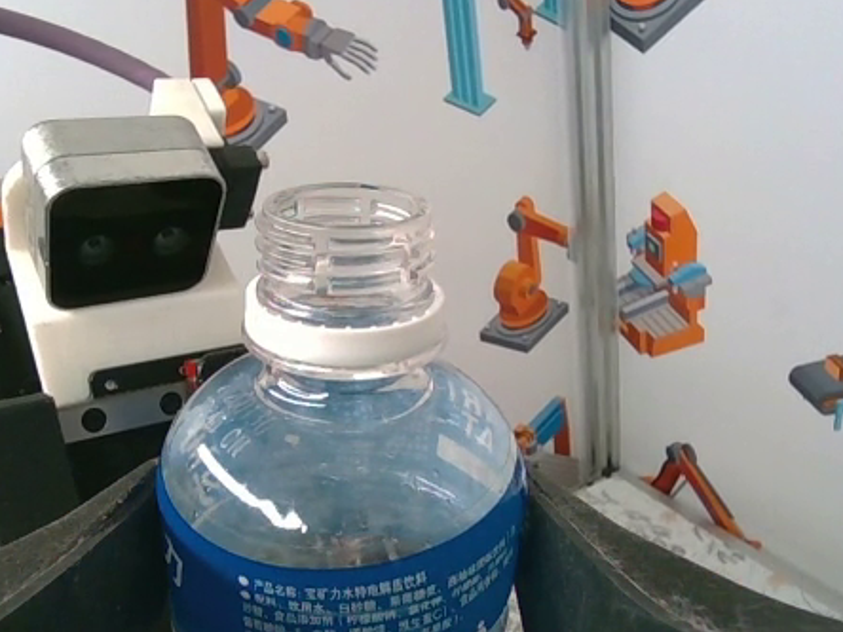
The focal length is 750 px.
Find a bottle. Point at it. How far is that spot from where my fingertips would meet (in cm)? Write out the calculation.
Where the fingertips would meet: at (342, 482), depth ≈ 14.9 cm
Bottle: at (338, 562), depth ≈ 10.3 cm
Forward = object depth - fingertip depth = 10.3 - 14.9 = -4.6 cm
Right of the fingertips ≈ 0.0 cm
Down from the fingertips ≈ 0.5 cm
Distance = sqrt(forward^2 + right^2 + down^2) = sqrt((-4.6)^2 + 0.0^2 + 0.5^2) = 4.6 cm
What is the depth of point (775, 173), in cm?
66.3
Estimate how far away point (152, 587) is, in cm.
12.4
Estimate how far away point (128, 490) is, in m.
0.13
